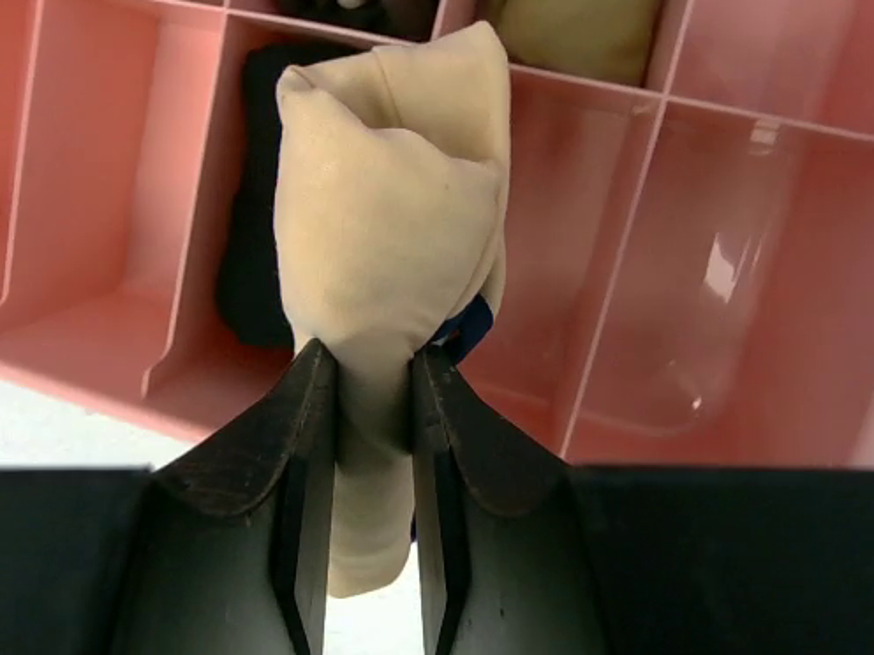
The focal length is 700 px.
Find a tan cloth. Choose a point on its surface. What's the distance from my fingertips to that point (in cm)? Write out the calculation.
Where the fingertips would meet: pixel (363, 345), depth ~ 14.9 cm
Tan cloth: pixel (393, 159), depth ~ 12.0 cm
Forward = object depth - fingertip depth = 12.0 - 14.9 = -2.9 cm
Right of the fingertips ~ 0.6 cm
Down from the fingertips ~ -3.6 cm
Distance = sqrt(forward**2 + right**2 + down**2) = sqrt((-2.9)**2 + 0.6**2 + (-3.6)**2) = 4.7 cm
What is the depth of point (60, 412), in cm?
30.1
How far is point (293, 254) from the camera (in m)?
0.128
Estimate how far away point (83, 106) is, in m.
0.236
